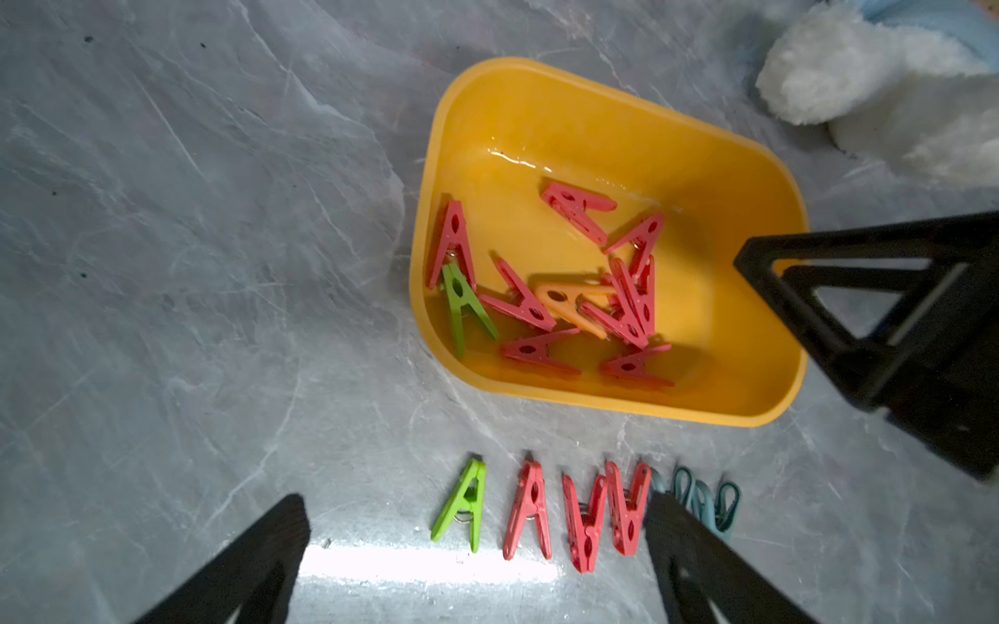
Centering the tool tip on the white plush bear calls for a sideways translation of 30 cm to the right.
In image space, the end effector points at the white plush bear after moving up.
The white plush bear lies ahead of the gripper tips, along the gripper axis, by 25 cm.
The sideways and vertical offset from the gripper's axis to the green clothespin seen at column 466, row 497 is 1 cm to the left and 11 cm down.
